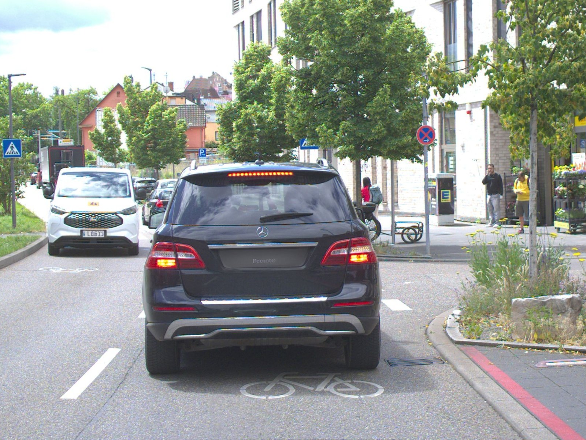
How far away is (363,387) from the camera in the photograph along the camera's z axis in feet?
32.0

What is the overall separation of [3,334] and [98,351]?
1.69m

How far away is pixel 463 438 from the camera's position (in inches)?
303

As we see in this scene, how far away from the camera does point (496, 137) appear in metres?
37.0

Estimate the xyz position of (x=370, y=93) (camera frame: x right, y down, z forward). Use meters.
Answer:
(1.67, -2.69, 26.85)

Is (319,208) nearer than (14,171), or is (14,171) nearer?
(319,208)

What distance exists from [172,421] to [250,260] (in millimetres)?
1553

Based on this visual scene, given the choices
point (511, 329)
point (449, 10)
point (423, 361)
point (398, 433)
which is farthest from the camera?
point (449, 10)

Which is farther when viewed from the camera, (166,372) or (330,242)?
(166,372)

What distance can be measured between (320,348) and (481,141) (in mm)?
29349

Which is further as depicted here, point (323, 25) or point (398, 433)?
point (323, 25)

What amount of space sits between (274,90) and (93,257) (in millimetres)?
17071

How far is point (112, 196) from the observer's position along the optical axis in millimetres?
27459

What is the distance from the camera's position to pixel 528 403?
861 cm

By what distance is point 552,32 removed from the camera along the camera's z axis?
12.7 meters

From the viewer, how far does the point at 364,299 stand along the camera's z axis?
938 centimetres

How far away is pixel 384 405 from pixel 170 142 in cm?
5921

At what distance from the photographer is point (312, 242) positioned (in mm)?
9302

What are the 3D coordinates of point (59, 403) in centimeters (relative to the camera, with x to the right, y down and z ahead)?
(-167, 130, 902)

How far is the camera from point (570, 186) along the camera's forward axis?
3542cm

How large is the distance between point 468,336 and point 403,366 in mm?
1395

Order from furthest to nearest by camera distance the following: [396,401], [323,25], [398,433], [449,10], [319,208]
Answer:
[449,10] > [323,25] > [319,208] > [396,401] > [398,433]

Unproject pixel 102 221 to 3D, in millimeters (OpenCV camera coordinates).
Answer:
(-4106, 25, 27066)
